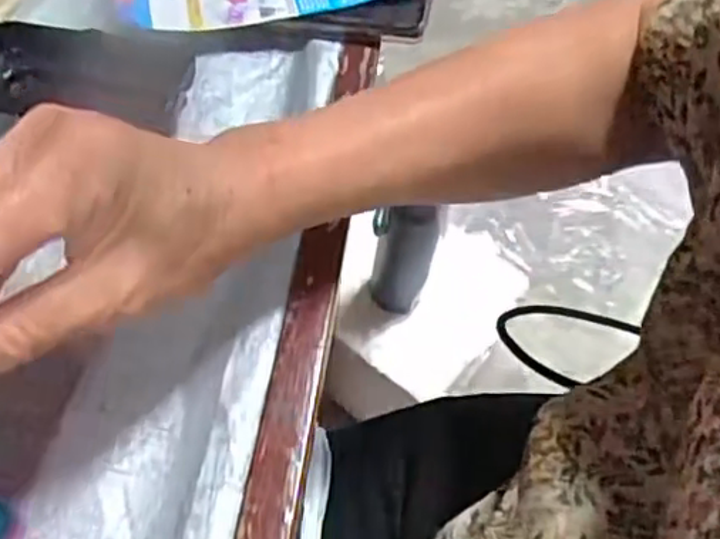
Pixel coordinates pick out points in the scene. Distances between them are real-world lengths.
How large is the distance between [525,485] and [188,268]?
0.662 ft

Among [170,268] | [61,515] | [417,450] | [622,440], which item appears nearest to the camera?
[170,268]

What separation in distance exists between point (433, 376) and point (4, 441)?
705 millimetres

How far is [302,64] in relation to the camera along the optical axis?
0.44 metres

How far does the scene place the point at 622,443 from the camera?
396mm

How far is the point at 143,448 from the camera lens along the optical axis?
0.33 meters

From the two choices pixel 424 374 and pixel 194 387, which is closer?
pixel 194 387

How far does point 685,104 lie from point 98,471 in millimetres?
279

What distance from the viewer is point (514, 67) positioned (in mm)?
349

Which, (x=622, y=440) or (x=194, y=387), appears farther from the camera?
(x=622, y=440)

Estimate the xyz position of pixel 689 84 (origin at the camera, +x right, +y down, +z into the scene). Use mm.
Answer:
(136, -77, 340)

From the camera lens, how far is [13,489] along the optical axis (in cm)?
31.0

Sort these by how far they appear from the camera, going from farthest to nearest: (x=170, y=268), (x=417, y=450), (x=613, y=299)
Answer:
(x=613, y=299) → (x=417, y=450) → (x=170, y=268)

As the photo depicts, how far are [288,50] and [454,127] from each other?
0.15 meters

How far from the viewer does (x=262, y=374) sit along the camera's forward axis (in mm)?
334

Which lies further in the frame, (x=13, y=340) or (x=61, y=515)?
(x=61, y=515)

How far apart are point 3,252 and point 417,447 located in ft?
1.15

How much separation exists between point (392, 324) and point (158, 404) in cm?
69.3

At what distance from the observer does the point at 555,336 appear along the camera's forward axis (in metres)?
1.21

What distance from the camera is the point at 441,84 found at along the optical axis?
0.34 metres

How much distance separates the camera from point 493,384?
39.47 inches

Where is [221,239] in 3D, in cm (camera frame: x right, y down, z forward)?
(-4.8, -1.1, 28.3)

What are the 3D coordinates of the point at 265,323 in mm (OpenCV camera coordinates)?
(-40, 22, 346)
